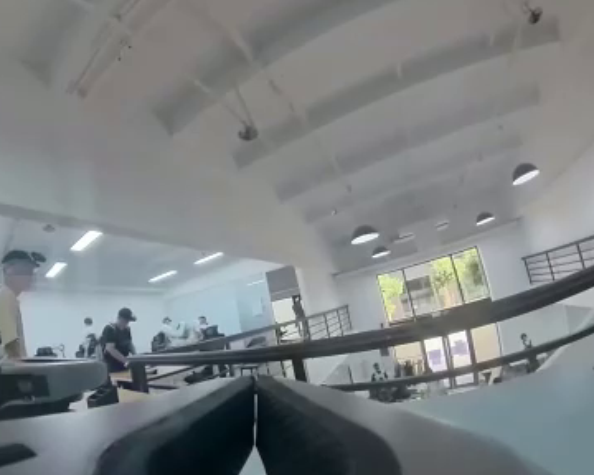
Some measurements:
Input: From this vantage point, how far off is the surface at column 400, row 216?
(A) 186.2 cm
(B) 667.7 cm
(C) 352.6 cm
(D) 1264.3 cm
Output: B
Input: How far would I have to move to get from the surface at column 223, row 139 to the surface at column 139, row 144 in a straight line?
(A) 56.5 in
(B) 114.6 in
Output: A
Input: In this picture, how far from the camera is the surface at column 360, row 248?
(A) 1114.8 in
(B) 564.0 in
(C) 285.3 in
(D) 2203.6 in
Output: C
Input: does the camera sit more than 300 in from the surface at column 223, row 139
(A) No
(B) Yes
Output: A
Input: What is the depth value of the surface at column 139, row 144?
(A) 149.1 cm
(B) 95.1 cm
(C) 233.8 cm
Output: C
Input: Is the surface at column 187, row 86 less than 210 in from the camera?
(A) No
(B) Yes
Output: B
